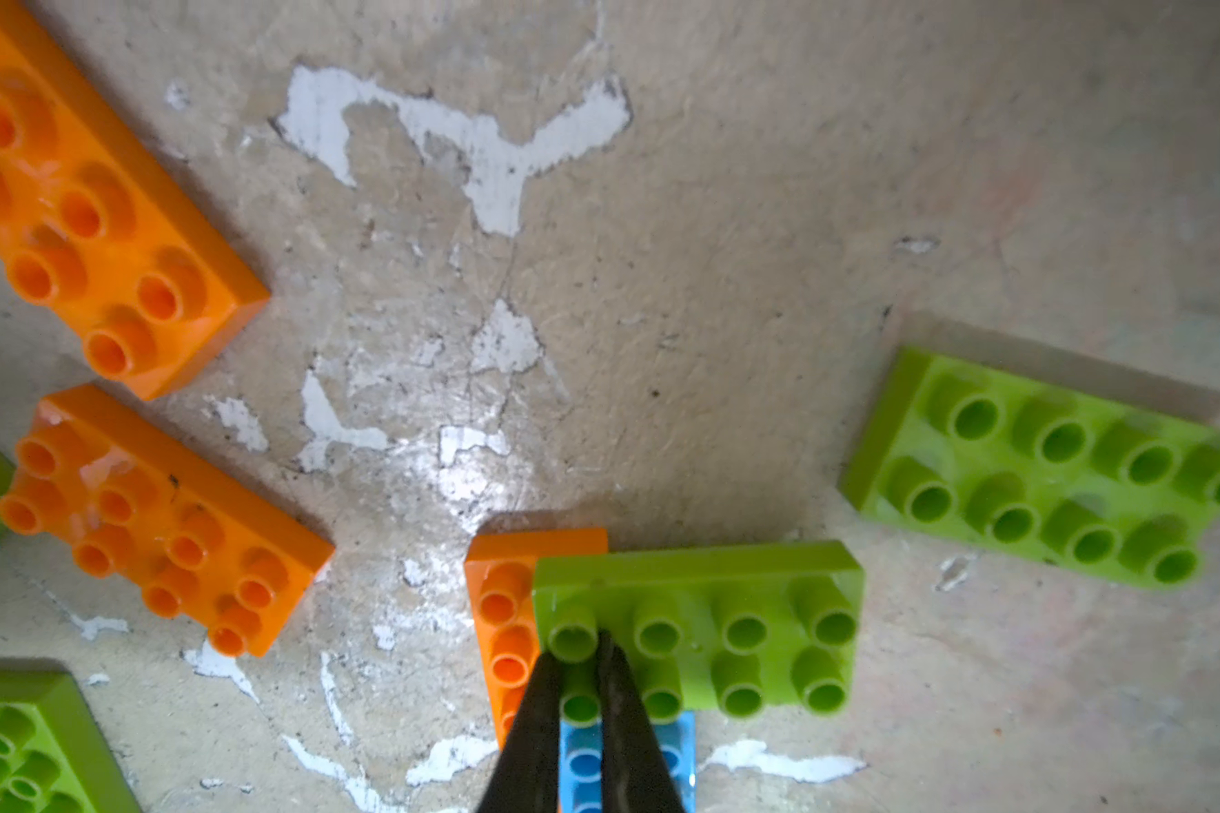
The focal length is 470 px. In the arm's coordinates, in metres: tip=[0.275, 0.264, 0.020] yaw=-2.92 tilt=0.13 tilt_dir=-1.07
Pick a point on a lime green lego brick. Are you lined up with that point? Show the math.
Lime green lego brick: at (704, 630)
Where the gripper would land: (578, 677)
Error right in the image: about 0.025 m
Error up in the image: about 0.011 m
Image right, in the arm's axes = (cos(yaw), sin(yaw)) = (cos(-2.92), sin(-2.92)) = (-0.976, -0.220)
Image up, in the arm's axes = (-sin(yaw), cos(yaw)) = (0.220, -0.976)
Move = error right * image right + error up * image up = 0.025 * (-0.976, -0.220) + 0.011 * (0.220, -0.976) = (-0.022, -0.016) m
Target = tip + move = (0.275, 0.264) + (-0.022, -0.016) = (0.253, 0.248) m
Distance to move = sqrt((-0.022)^2 + (-0.016)^2) = 0.027 m
Lined up (within 0.02 m)? 0.027 >= 0.02, so no
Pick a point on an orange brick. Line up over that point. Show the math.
Orange brick: at (501, 616)
Where the gripper would land: (578, 677)
Error right in the image: about -0.017 m
Error up in the image: about 0.007 m
Image right, in the arm's axes = (cos(yaw), sin(yaw)) = (cos(-2.92), sin(-2.92)) = (-0.976, -0.220)
Image up, in the arm's axes = (-sin(yaw), cos(yaw)) = (0.220, -0.976)
Move = error right * image right + error up * image up = -0.017 * (-0.976, -0.220) + 0.007 * (0.220, -0.976) = (0.018, -0.003) m
Target = tip + move = (0.275, 0.264) + (0.018, -0.003) = (0.293, 0.261) m
Distance to move = sqrt(0.018^2 + (-0.003)^2) = 0.018 m
Lined up already (within 0.02 m)? 0.018 < 0.02, so yes
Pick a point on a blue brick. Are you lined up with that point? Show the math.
Blue brick: at (583, 766)
Where the gripper would land: (578, 677)
Error right in the image: about 0.001 m
Error up in the image: about -0.024 m
Image right, in the arm's axes = (cos(yaw), sin(yaw)) = (cos(-2.92), sin(-2.92)) = (-0.976, -0.220)
Image up, in the arm's axes = (-sin(yaw), cos(yaw)) = (0.220, -0.976)
Move = error right * image right + error up * image up = 0.001 * (-0.976, -0.220) + (-0.024) * (0.220, -0.976) = (-0.006, 0.023) m
Target = tip + move = (0.275, 0.264) + (-0.006, 0.023) = (0.269, 0.287) m
Distance to move = sqrt((-0.006)^2 + 0.023^2) = 0.024 m
Lined up (within 0.02 m)? 0.024 >= 0.02, so no
